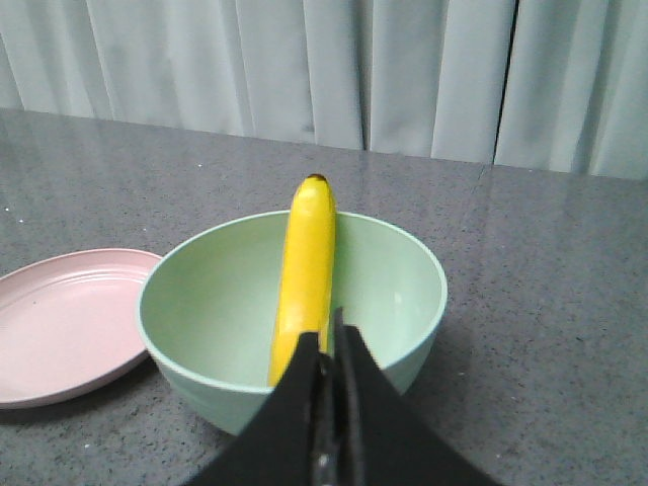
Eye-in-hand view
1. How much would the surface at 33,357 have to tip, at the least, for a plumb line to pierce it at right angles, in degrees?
2
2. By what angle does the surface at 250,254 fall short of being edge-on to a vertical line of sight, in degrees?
15
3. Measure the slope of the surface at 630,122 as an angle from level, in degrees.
87
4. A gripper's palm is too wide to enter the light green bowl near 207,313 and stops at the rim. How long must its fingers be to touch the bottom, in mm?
88
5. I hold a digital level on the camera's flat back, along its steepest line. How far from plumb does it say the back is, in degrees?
31
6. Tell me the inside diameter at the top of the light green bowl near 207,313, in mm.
188
